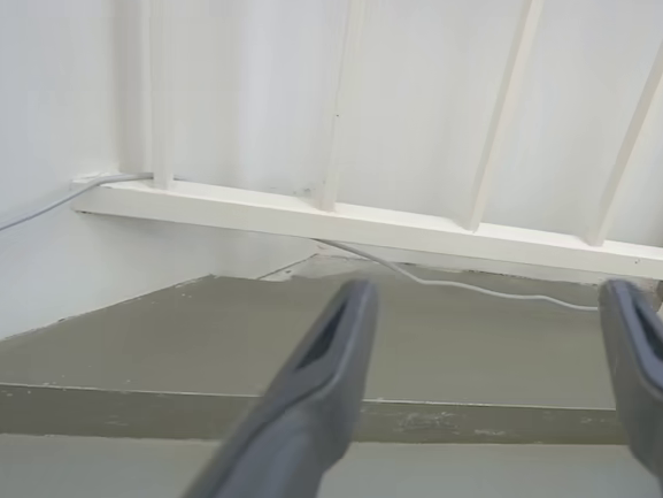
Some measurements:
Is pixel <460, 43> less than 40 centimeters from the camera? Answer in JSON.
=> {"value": false}
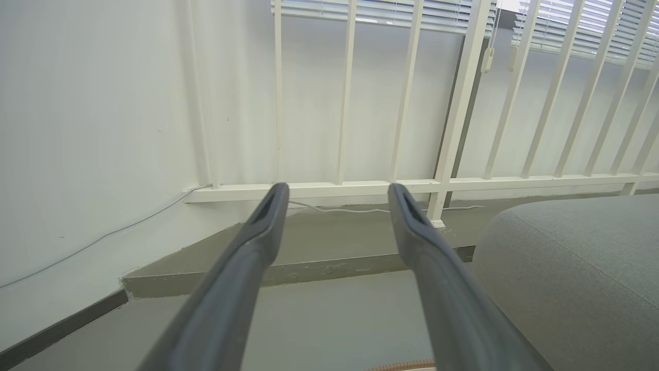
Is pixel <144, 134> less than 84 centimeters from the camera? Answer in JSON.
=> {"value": true}
